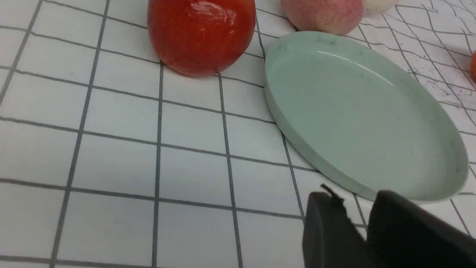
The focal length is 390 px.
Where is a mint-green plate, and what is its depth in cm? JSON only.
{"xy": [355, 103], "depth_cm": 34.8}
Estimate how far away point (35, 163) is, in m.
0.21
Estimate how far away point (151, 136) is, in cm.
24.7
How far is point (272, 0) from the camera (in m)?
0.42
